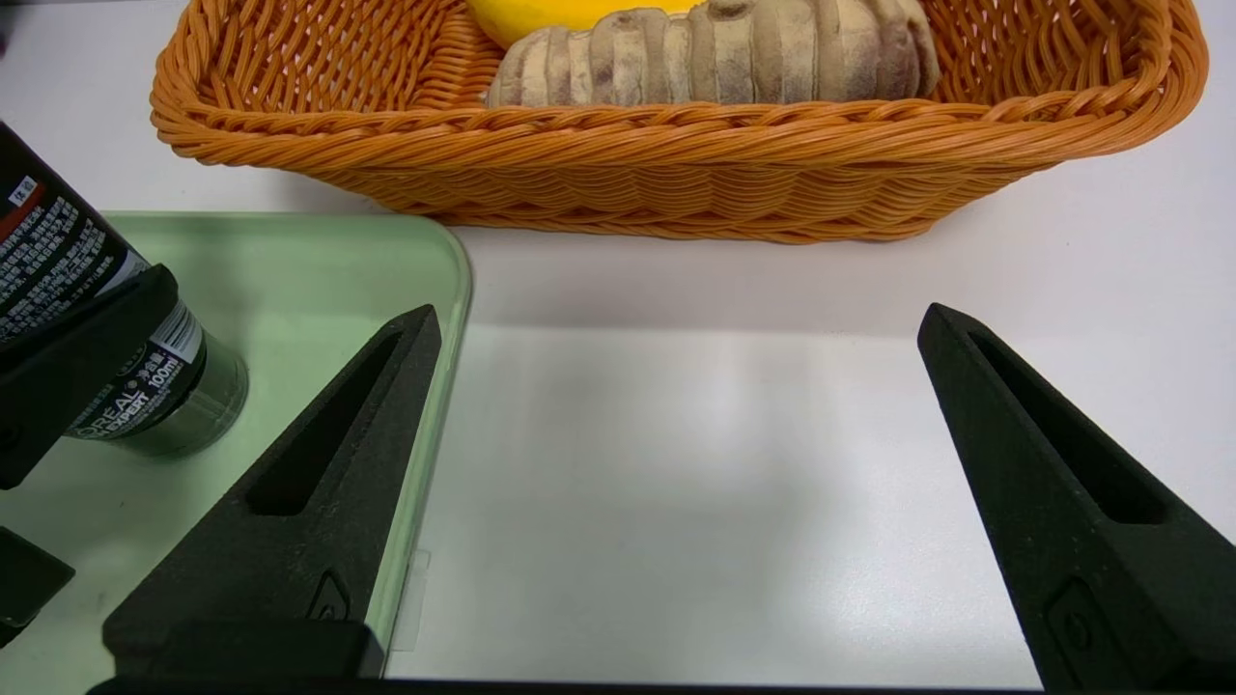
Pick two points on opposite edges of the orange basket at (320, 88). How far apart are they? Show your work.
Actual span ≈ 27.8 cm
Opposite edges: (153, 121), (1178, 121)
Span in pixels = 1178 - 153 = 1025 px
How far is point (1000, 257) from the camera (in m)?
0.239
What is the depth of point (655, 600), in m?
0.196
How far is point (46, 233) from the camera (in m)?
0.157
